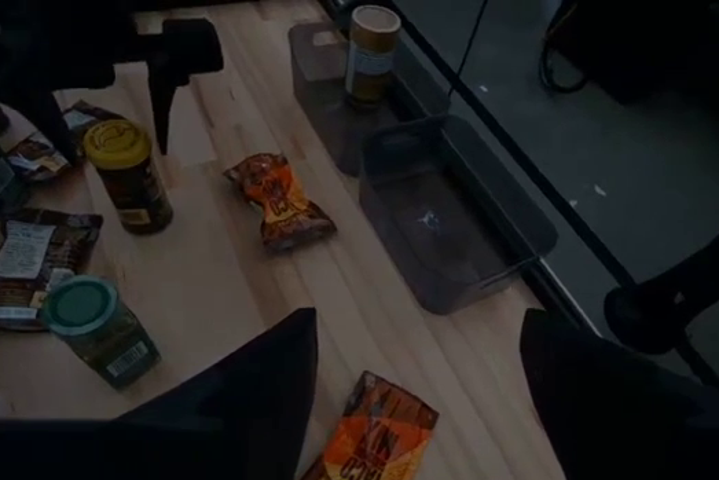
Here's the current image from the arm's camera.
Distance from the end of the fingers to the green-lidded jar at column 87, row 317, please. (in inches)
around 10.5 in
Distance from the end of the fingers to the orange packet at column 369, row 461, please. (in inches)
around 11.4 in
Distance from the end of the fingers to the yellow-lidded jar at column 114, row 139, please. (in inches)
around 14.3 in
